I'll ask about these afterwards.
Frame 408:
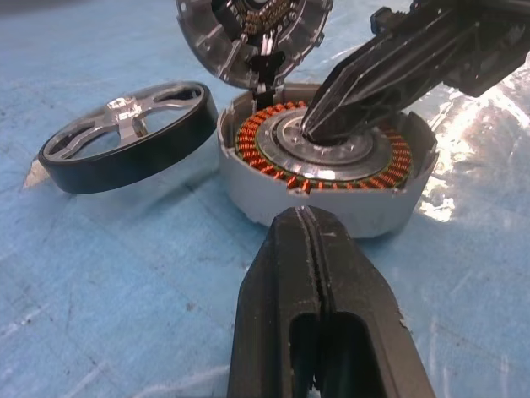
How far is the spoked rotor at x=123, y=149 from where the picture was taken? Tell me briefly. Looks like 12.8 centimeters.
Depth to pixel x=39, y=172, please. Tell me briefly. Depth: 16.9 centimeters.
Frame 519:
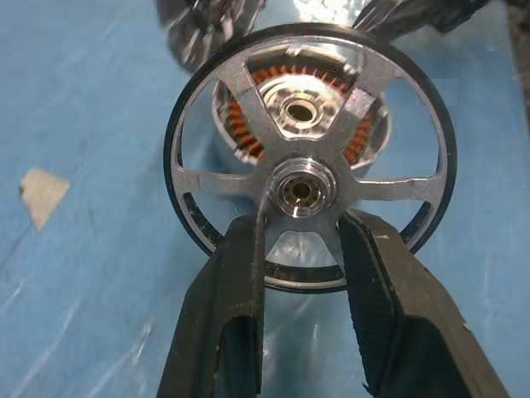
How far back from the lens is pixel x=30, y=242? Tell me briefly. 15.9 centimeters.
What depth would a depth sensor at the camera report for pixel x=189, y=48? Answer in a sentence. I'd say 13.8 centimeters.
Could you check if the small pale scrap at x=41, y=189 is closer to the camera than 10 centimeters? no
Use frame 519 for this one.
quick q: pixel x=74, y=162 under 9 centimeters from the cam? no
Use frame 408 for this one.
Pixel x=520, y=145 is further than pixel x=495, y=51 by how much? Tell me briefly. 7.8 centimeters behind.
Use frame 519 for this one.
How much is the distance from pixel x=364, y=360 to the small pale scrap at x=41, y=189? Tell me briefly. About 17.4 centimeters, straight-line.
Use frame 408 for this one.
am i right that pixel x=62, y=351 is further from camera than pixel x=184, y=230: no
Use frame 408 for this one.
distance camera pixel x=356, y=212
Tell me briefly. Approximately 12.5 centimeters.
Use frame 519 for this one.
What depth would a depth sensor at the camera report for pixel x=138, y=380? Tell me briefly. Maybe 13.6 centimeters.
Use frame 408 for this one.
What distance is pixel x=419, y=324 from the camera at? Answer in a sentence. It's roughly 11.6 centimeters from the lens.
